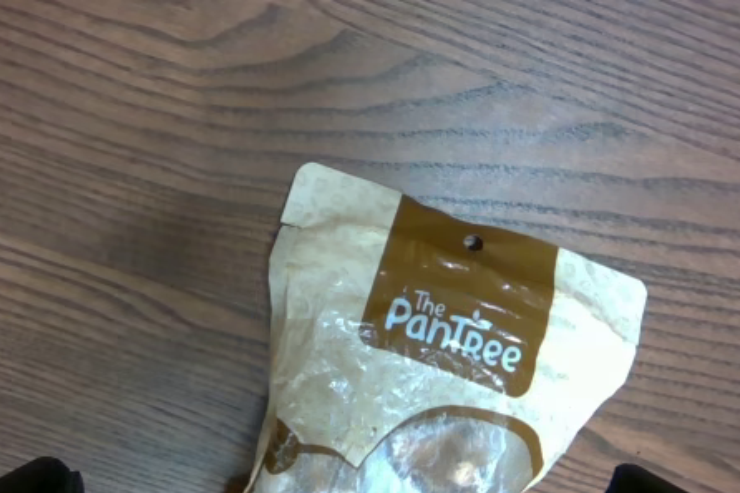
### After a 0.05 m push forward along its pointing axis, is the end effector still shy of the packet at (457, 331)?
yes

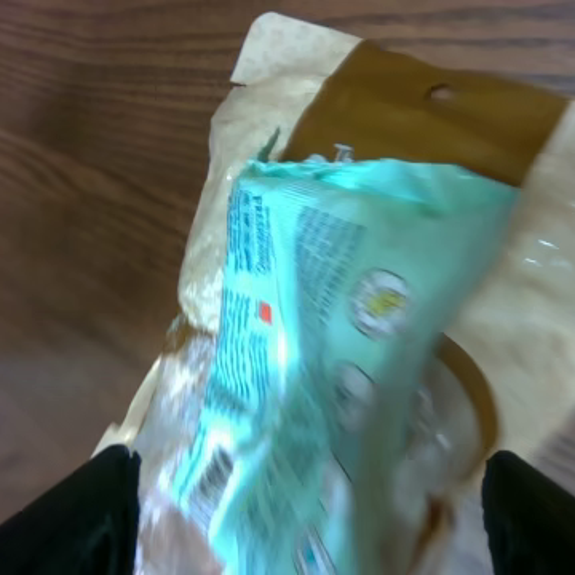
### After a 0.02 m push forward along its pointing axis, is the end effector still shy of the green packet at (366, 238)?
yes

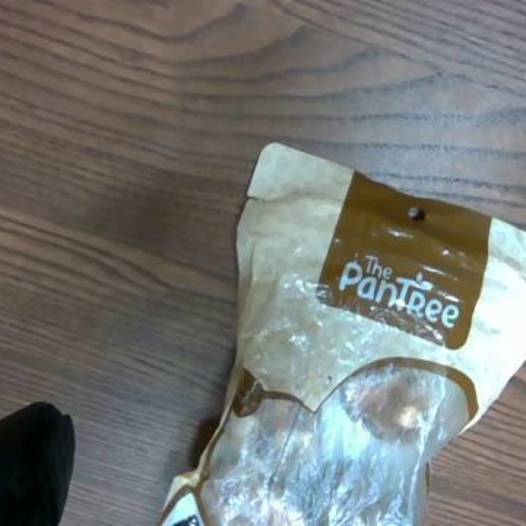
### After a 0.07 m push forward along its pointing axis, is the end effector still shy of the packet at (402, 291)?
yes

